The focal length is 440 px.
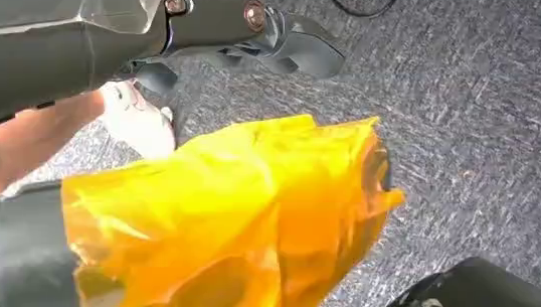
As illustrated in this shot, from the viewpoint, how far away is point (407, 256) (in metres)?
0.732

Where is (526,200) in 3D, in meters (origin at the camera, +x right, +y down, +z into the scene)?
(0.364, 0.069, 0.664)

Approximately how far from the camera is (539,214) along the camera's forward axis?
0.651 meters

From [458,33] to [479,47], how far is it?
4.5 centimetres

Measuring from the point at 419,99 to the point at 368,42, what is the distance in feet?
0.516

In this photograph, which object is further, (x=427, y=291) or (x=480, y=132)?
(x=480, y=132)

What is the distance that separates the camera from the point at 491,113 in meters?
0.715

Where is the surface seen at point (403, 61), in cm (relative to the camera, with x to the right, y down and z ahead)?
(23.4, -16.2, 81.4)

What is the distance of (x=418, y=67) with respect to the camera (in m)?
0.797

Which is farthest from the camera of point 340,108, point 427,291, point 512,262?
point 340,108

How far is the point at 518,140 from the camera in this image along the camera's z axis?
68.6 cm

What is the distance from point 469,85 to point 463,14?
4.91 inches

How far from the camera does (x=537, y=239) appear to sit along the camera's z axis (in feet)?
2.117

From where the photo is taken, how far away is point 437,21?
0.795m

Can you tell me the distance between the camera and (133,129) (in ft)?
3.360

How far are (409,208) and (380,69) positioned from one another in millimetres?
261

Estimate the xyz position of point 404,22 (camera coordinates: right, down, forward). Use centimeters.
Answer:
(24.0, -23.6, 83.0)

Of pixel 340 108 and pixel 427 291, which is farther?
pixel 340 108

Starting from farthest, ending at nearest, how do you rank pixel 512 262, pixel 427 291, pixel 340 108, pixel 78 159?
pixel 78 159 > pixel 340 108 > pixel 512 262 > pixel 427 291

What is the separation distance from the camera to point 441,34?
0.786 m

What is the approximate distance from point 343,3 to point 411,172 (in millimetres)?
377

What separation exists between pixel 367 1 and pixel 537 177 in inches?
17.31

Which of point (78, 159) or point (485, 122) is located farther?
point (78, 159)
